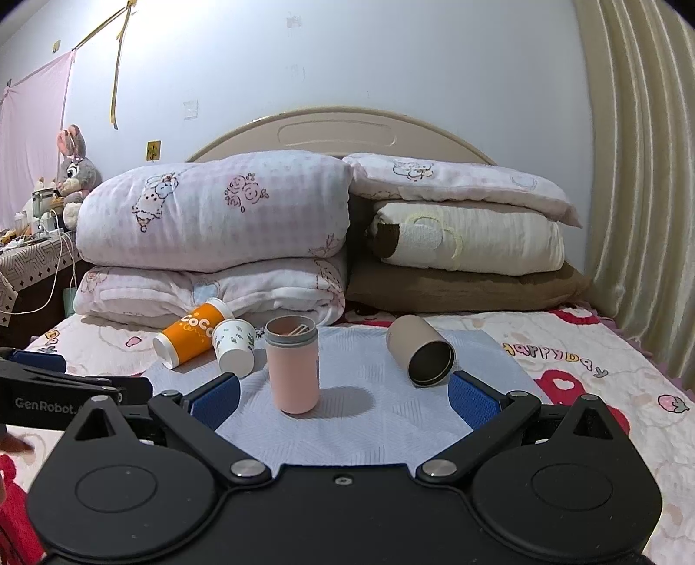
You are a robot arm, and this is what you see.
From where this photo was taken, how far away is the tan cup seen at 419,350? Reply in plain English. It's roughly 411 mm from the lens.
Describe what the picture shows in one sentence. A black robotic gripper with blue pads faces a bed where several cups sit on a light grey-blue cloth in front of folded bedding and pillows.
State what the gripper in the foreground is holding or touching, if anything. Nothing, it is empty
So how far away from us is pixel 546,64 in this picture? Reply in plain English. 856 mm from the camera.
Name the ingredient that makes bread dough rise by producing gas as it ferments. Yeast
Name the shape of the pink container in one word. Cylindrical
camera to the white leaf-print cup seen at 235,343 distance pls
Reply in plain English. Maybe 442 mm.
